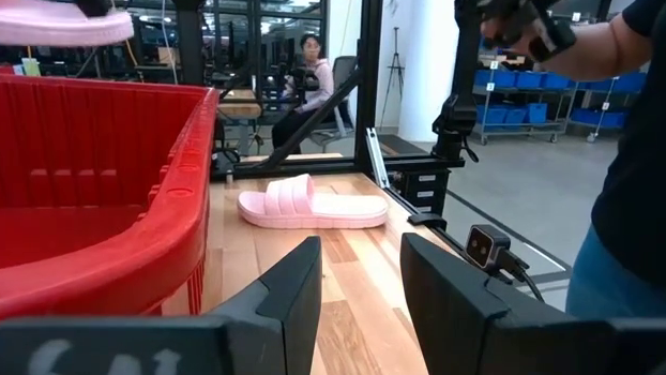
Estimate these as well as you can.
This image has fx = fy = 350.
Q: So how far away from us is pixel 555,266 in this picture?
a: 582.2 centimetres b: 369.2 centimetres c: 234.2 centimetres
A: c
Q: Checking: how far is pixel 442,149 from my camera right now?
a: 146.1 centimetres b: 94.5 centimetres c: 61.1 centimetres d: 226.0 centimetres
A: b
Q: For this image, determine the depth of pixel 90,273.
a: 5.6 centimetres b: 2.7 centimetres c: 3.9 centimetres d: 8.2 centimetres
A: d
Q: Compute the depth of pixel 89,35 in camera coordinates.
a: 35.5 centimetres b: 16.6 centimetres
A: a
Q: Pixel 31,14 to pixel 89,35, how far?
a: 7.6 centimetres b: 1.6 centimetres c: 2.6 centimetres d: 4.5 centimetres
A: d
